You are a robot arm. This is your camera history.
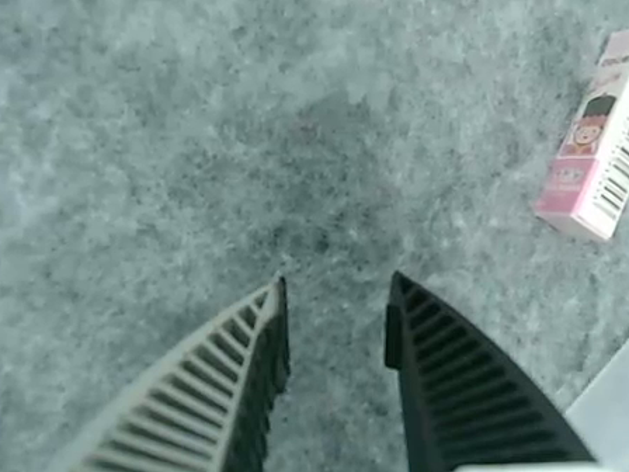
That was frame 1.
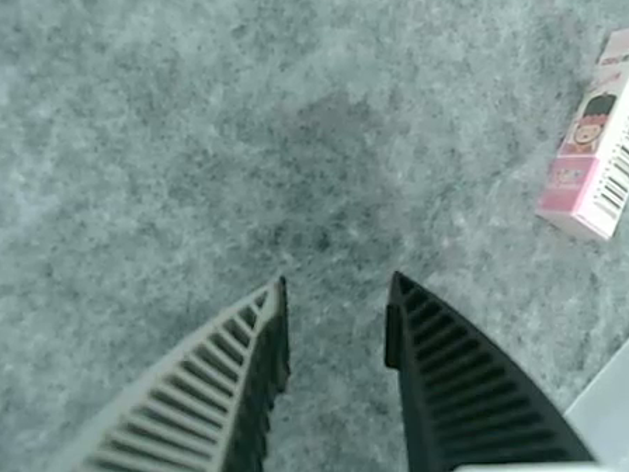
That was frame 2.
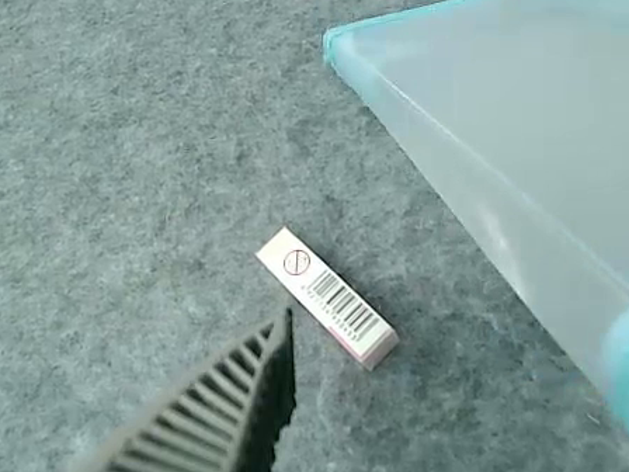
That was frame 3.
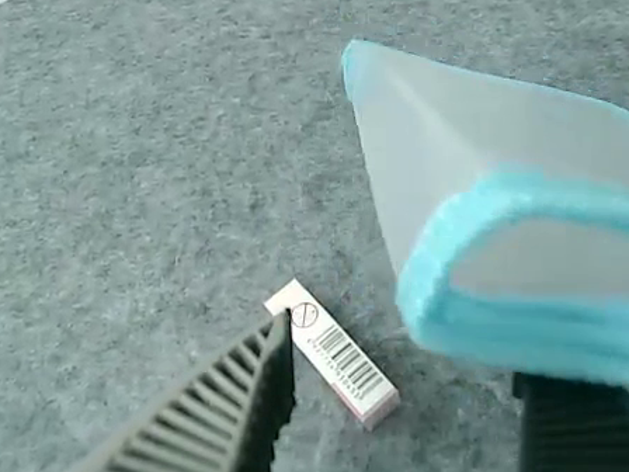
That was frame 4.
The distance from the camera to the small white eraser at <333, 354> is 232 millimetres.
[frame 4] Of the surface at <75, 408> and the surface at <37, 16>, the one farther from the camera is the surface at <37, 16>.
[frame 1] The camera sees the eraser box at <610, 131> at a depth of 189 millimetres.
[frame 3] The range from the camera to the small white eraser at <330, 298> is 232 millimetres.
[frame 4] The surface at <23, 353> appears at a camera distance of 275 millimetres.
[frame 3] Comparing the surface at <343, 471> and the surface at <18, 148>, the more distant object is the surface at <18, 148>.
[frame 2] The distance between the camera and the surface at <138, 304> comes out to 154 millimetres.
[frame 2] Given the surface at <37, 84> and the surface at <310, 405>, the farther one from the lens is the surface at <310, 405>.
